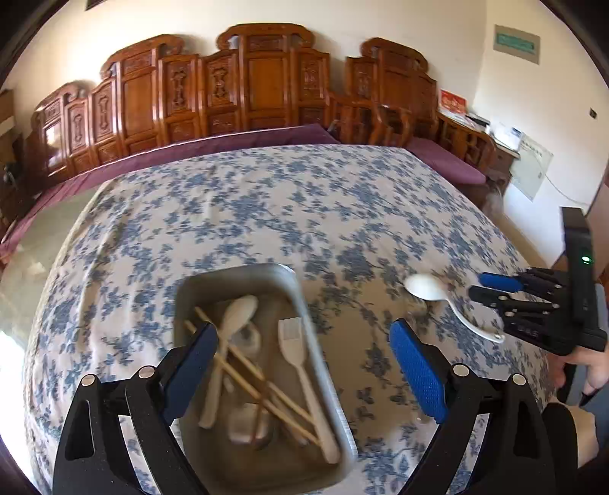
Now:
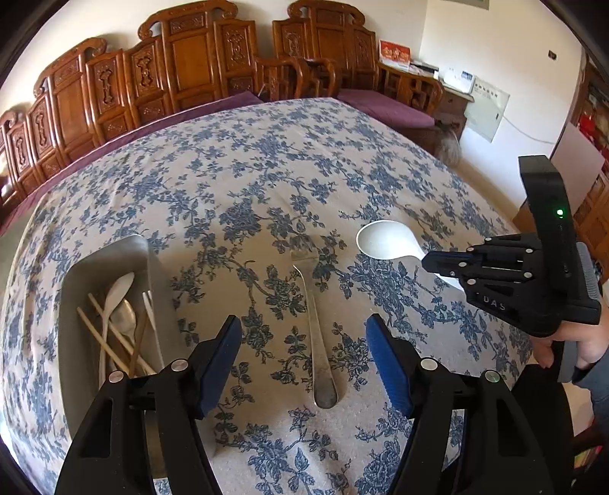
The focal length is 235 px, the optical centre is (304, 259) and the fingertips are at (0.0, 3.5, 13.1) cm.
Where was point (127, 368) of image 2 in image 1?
[258, 392]
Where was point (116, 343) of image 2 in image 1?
[239, 364]
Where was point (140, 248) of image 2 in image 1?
[275, 276]
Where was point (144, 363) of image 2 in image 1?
[275, 386]
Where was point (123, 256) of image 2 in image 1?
[251, 280]
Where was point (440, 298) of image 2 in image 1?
[497, 346]
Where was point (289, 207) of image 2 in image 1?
[393, 259]
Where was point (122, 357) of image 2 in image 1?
[249, 380]
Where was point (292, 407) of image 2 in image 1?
[403, 423]
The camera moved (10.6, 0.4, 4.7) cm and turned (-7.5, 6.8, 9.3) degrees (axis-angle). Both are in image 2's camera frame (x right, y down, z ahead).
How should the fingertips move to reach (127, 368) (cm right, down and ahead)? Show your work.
In image 1: (258, 392)
Lens distortion: too large to triangulate
Depth by eye ~ 14.8 cm
Right of the camera ~ -15.8 cm
Down from the camera ~ 9.7 cm
Offset = (right, down, depth) - fingertips = (-15.8, 9.7, 14.8) - (0.0, 3.5, 13.1) = (-15.8, 6.2, 1.7) cm
Between the fingers? no
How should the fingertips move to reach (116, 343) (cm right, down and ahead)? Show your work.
In image 1: (239, 364)
Lens distortion: too large to triangulate
Depth by eye ~ 16.3 cm
Right of the camera ~ -18.3 cm
Down from the camera ~ 8.3 cm
Offset = (right, down, depth) - fingertips = (-18.3, 8.3, 16.3) - (0.0, 3.5, 13.1) = (-18.3, 4.8, 3.2) cm
Between the fingers? no
